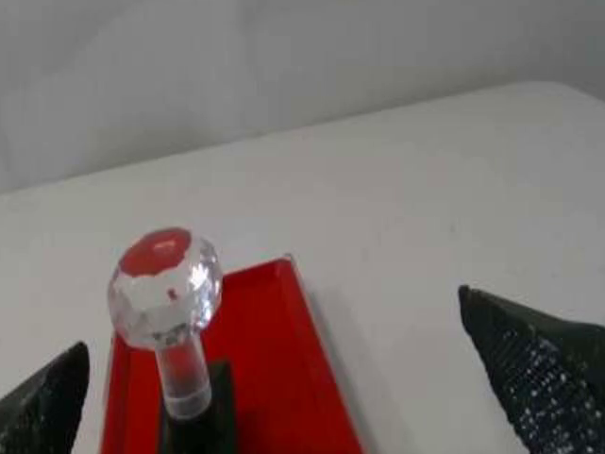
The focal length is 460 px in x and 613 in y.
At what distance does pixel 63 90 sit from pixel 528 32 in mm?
407

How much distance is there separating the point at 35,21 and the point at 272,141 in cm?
21.3

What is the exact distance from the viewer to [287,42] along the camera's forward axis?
39.8cm

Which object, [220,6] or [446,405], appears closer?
[446,405]

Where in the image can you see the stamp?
(179,358)

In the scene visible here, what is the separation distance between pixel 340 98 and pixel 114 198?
0.686 ft

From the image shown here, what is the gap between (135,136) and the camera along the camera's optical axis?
409mm

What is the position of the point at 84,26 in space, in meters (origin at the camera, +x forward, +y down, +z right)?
(0.368, -0.126, -0.182)

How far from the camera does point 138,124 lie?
40.4 centimetres

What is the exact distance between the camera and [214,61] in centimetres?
39.4

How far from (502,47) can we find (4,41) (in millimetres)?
430

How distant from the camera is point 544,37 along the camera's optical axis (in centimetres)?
43.4

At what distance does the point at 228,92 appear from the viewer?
1.335 ft

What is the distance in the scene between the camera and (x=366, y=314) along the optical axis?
237 millimetres

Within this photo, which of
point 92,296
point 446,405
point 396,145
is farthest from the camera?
point 396,145

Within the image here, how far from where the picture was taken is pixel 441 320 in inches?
8.99

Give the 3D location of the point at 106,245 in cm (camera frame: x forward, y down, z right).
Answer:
(31.2, 1.0, -14.0)

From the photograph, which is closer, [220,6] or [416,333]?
[416,333]
